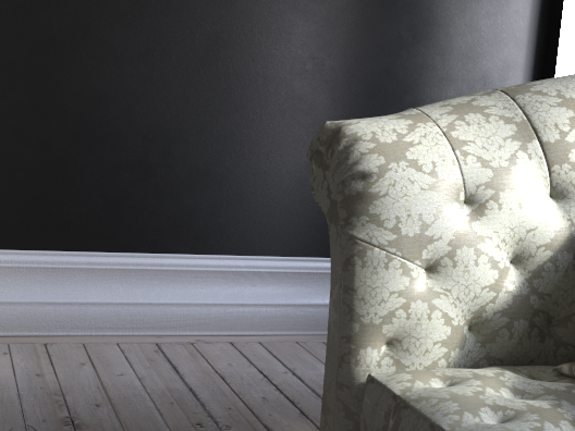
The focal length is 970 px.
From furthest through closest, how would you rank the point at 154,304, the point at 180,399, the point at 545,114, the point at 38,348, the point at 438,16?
the point at 438,16 → the point at 154,304 → the point at 38,348 → the point at 180,399 → the point at 545,114

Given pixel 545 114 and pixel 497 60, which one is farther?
pixel 497 60

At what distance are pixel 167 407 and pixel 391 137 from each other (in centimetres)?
128

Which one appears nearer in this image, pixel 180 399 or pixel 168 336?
pixel 180 399

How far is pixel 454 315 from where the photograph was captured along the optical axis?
213 centimetres

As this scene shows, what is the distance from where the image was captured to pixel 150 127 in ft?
12.4

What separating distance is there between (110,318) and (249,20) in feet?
4.26

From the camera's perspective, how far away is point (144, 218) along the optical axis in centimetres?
381

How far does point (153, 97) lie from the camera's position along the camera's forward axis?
12.3ft

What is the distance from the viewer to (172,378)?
330 centimetres

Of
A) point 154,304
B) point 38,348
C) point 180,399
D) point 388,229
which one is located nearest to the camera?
point 388,229

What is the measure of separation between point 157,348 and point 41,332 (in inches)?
17.9

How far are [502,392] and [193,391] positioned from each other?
1.49 meters

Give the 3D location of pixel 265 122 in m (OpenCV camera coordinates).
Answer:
(-0.09, -0.38, 3.92)

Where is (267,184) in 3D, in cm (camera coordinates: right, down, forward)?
(-8, -13, 396)

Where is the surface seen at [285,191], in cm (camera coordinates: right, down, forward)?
(-1, -10, 399)

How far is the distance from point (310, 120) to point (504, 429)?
8.02 feet

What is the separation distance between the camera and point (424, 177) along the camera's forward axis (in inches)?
83.6

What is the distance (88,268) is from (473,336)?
1.97 metres

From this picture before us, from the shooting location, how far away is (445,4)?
4.11 m

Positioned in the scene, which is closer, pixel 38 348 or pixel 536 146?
pixel 536 146

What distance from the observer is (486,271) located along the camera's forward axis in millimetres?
2145

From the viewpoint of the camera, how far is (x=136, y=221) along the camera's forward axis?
380 centimetres
